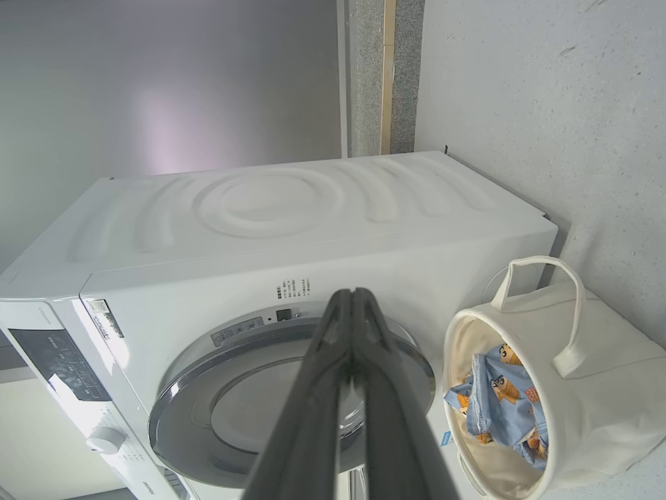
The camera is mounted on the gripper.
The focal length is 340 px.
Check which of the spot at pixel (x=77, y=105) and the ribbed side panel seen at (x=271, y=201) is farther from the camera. spot at pixel (x=77, y=105)
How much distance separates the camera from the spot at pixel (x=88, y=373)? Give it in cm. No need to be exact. 48
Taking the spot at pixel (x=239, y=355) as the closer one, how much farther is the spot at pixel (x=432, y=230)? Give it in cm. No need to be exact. 7
